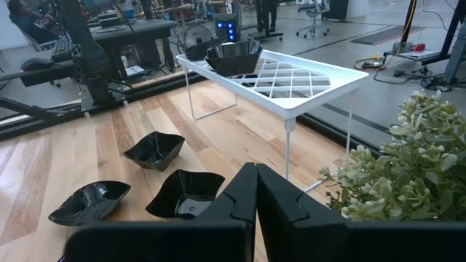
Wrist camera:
As a diptych made by cutting this image in two, which panel shows the plant, left or right?
right
Suppose you stand behind the camera facing the same way. Which shoulder, left or right, is the plant farther from?
left
